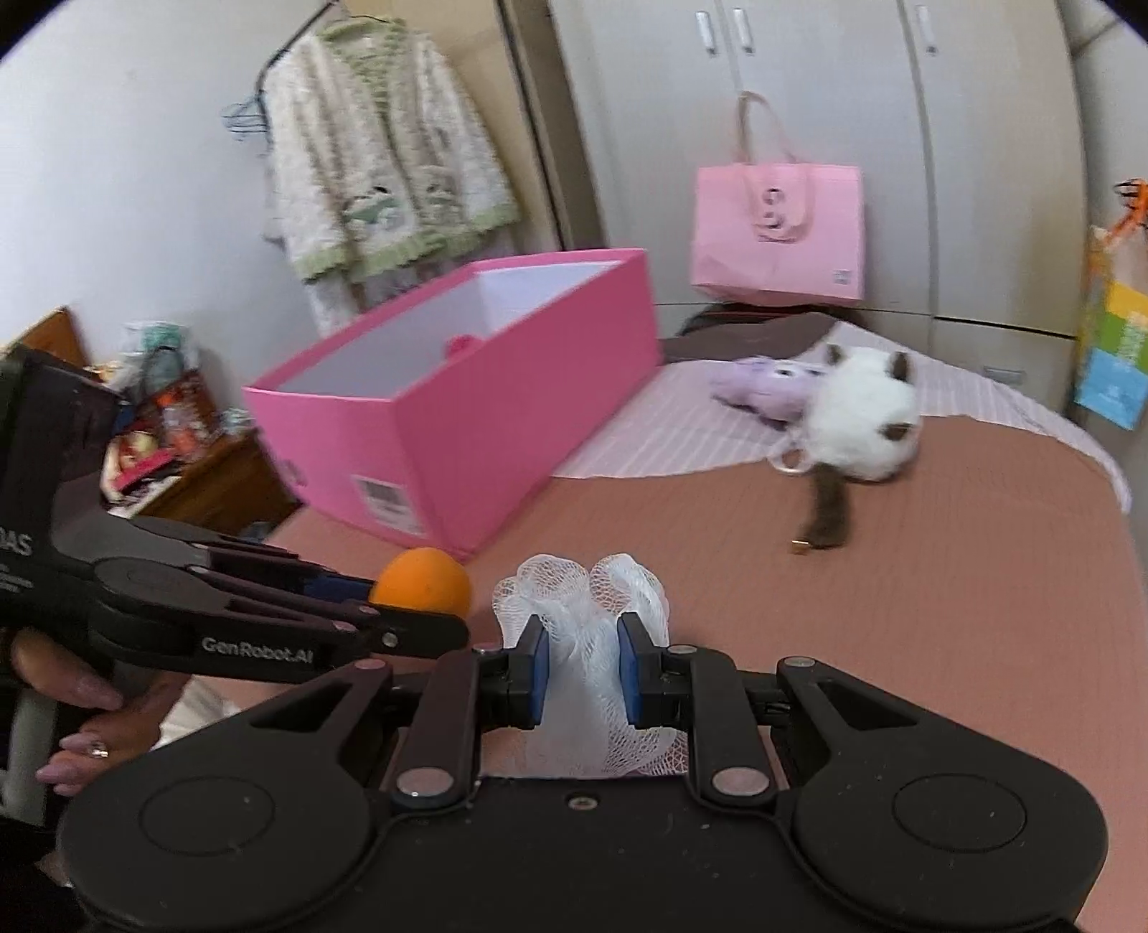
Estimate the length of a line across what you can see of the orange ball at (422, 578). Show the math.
Actual size: about 3.9 cm
Edges: (381, 572), (471, 587)
Size in pixels = sqrt((471 - 381)^2 + (587 - 572)^2) = 91 px
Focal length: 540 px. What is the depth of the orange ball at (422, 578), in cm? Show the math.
Depth = focal length * actual size / size in pixels = 540 * 3.9 / 91 = 23.1 cm
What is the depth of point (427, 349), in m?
0.494
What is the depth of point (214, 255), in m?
1.171
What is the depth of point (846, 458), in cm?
27.6
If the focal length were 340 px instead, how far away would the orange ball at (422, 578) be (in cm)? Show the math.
Depth = focal length * actual size / size in pixels = 340 * 3.9 / 91 = 14.6 cm
